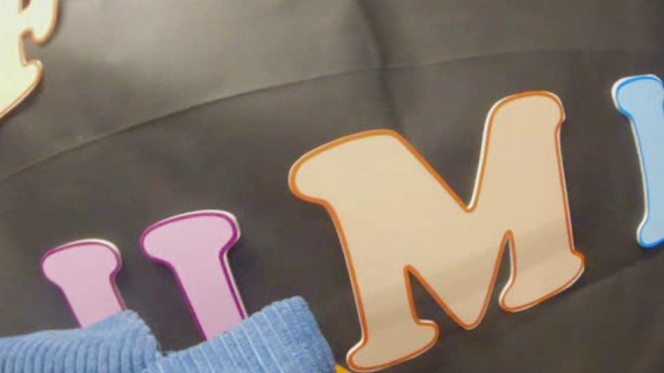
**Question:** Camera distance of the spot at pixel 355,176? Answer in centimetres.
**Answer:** About 38.7 cm from the camera.

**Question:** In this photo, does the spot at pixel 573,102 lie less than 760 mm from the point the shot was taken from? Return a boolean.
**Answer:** True

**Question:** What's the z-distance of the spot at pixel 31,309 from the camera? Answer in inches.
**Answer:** It's roughly 14.4 in from the lens.

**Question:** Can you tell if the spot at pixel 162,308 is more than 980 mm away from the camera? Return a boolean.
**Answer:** False

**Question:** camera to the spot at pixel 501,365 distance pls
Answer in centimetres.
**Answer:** The depth is 40.7 cm.

